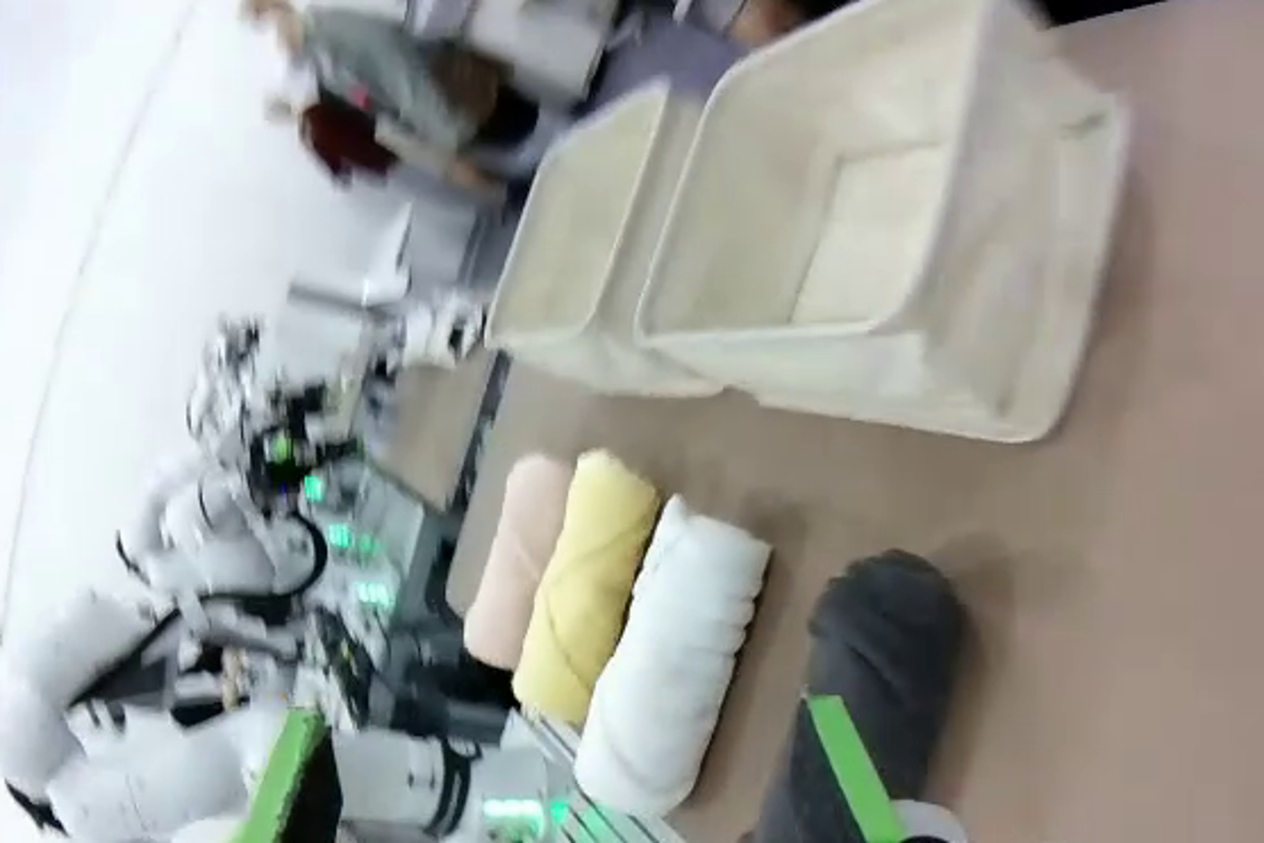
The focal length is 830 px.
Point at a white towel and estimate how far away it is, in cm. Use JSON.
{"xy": [683, 646], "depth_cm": 52.9}
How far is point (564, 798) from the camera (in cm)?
101.3
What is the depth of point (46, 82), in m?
3.842
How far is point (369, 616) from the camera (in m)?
2.186
